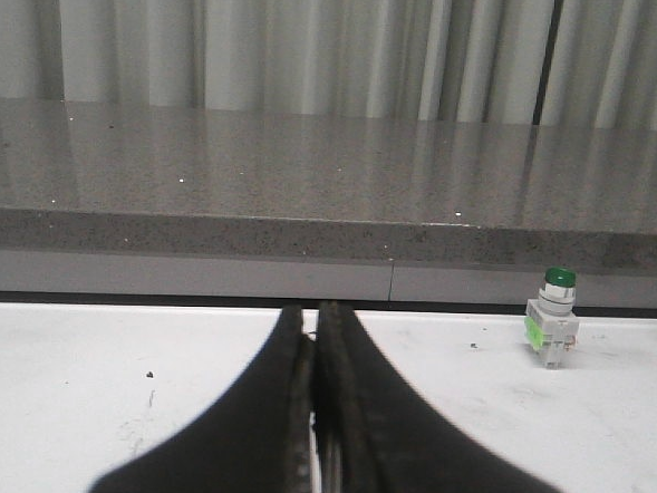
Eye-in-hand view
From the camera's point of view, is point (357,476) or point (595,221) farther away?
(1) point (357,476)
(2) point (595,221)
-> 2
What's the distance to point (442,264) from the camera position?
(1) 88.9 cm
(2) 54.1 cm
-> 2
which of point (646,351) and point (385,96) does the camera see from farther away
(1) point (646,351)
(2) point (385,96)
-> 2
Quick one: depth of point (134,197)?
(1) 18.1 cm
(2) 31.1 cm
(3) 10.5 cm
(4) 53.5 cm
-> 4
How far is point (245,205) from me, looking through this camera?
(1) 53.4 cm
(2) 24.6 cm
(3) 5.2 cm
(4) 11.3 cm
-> 1
